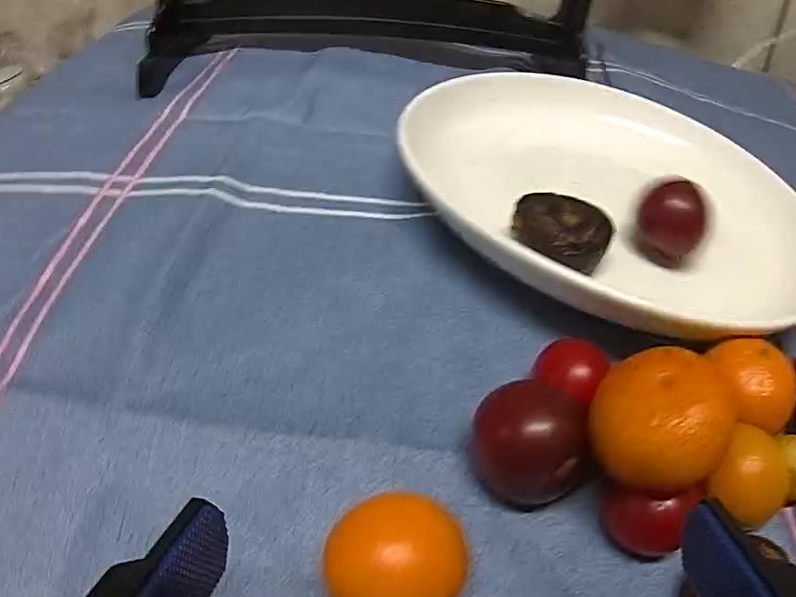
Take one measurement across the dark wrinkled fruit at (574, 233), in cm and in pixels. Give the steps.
Physical size ≈ 4.5 cm
Edges: (515, 206), (607, 249)
Apparent size = √((607 - 515)² + (249 - 206)²) = 102 px
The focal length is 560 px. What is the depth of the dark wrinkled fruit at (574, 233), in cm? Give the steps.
Distance = focal length × physical size / apparent size = 560 × 4.5 / 102 = 24.7 cm
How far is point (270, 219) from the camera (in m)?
0.258
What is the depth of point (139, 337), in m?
0.197
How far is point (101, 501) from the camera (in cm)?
15.1
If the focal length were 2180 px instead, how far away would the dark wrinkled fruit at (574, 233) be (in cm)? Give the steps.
Distance = focal length × physical size / apparent size = 2180 × 4.5 / 102 = 96.2 cm
